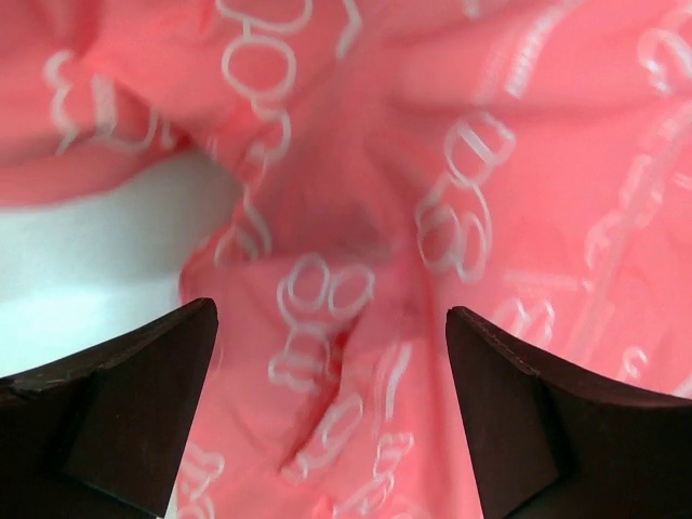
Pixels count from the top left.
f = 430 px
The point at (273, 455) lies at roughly 0.195 m from the camera.
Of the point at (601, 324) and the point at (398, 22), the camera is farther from the point at (601, 324).
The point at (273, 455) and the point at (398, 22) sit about 0.183 m from each other.
